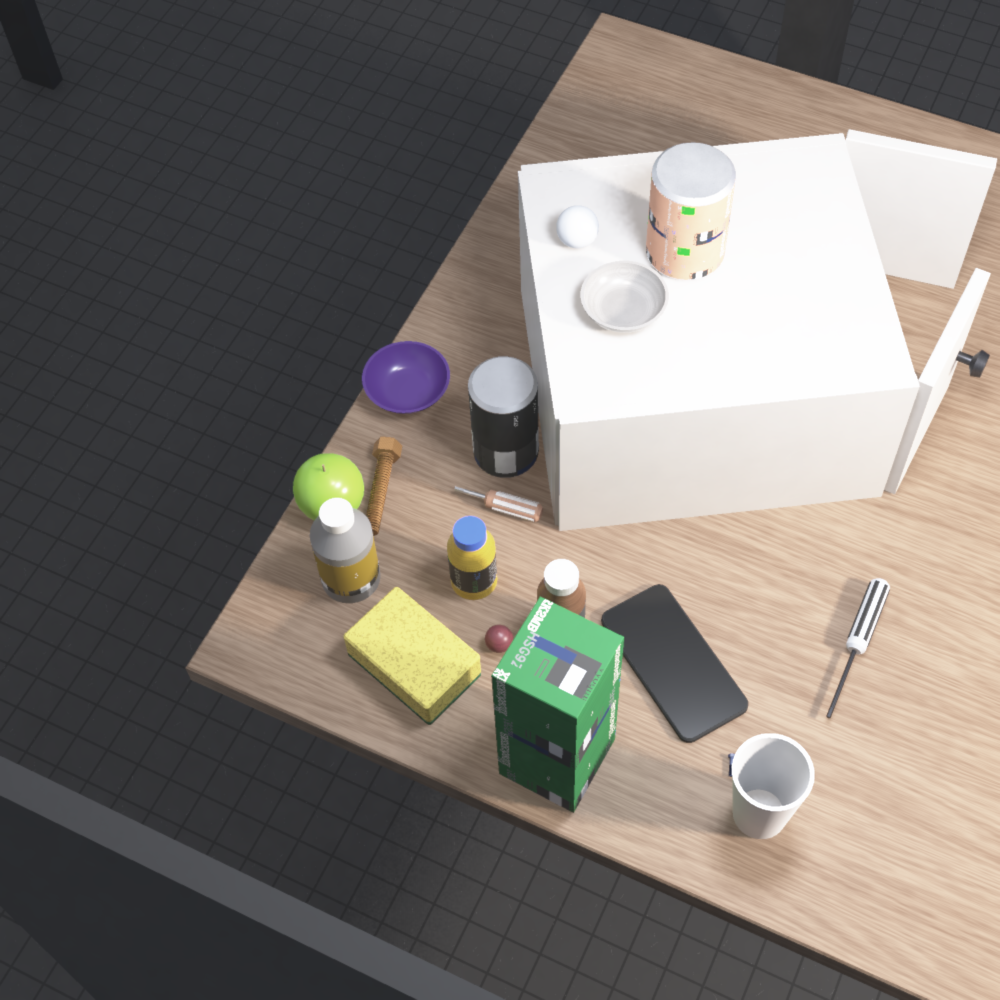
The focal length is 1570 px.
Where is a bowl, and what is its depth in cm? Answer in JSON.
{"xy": [406, 377], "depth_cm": 162.7}
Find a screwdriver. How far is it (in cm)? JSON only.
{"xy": [863, 628], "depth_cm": 144.6}
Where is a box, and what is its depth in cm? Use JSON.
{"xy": [557, 703], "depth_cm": 120.9}
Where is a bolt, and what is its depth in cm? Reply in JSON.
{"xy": [385, 459], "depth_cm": 155.7}
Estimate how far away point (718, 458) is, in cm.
144.8
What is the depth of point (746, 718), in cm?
142.4
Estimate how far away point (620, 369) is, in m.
1.401
